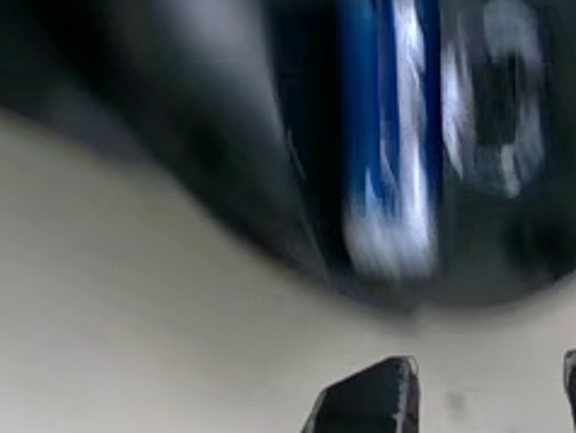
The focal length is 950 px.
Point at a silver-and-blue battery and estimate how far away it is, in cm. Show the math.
Position in the image: (390, 25)
Opposite edges: (344, 125), (441, 125)
Size in the image = 441 - 344 = 97 px
Actual size ≈ 1.1 cm
Distance = focal length * actual size / size in the image = 950 * 1.1 / 97 = 10.8 cm
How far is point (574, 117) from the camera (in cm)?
11.3
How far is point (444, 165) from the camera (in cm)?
11.3
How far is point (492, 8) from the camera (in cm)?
10.9
